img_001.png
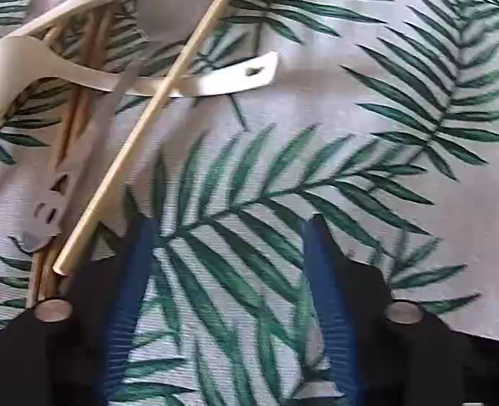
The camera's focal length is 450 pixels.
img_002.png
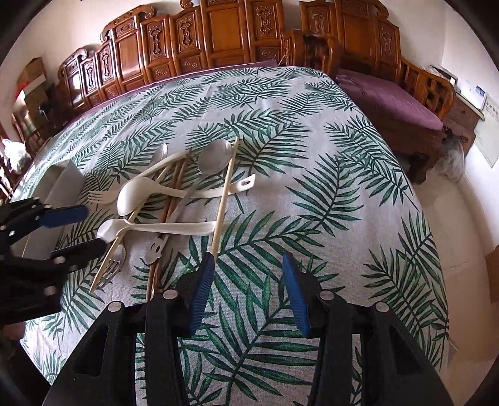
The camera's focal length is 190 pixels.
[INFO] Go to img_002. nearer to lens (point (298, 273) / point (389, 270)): point (298, 273)
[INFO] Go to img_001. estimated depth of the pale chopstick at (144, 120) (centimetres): 18.3
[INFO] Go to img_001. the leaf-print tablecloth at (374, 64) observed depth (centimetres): 18.7
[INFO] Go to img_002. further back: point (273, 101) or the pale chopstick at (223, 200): point (273, 101)
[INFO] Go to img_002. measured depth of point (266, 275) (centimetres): 14.5
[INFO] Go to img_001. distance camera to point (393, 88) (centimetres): 18.0
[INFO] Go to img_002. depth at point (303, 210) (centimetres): 17.5
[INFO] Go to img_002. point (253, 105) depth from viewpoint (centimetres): 30.7
